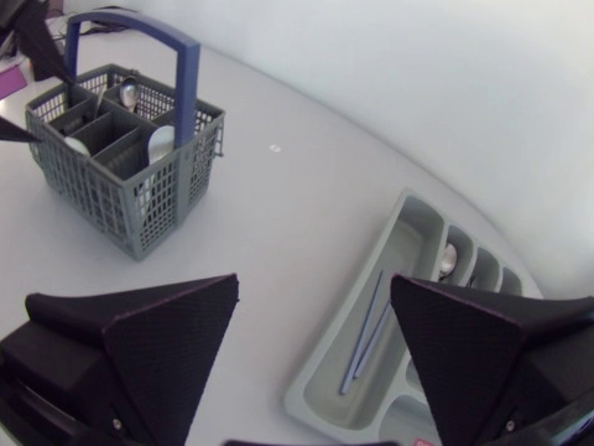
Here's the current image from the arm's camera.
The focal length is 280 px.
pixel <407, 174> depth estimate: 57 cm.
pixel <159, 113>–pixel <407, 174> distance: 49 cm.
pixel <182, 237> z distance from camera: 31 cm.
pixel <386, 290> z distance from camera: 35 cm.
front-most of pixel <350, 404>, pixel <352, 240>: Pixel <350, 404>.
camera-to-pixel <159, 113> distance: 30 cm.
